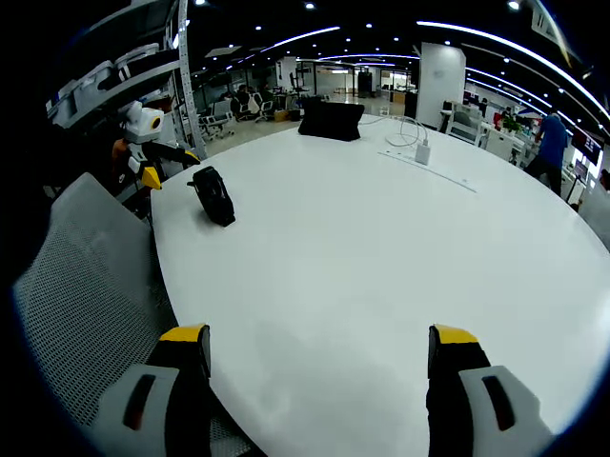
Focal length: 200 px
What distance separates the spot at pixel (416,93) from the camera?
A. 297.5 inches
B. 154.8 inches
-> B
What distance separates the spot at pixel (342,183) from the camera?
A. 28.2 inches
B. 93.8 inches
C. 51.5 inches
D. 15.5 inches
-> D
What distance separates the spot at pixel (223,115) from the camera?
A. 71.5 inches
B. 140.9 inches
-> B
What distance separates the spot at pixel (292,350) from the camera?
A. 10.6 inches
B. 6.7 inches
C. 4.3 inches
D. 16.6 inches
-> B
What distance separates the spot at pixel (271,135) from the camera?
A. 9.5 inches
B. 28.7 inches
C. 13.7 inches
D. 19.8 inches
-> B
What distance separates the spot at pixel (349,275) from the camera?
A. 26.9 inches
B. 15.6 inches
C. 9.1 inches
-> C
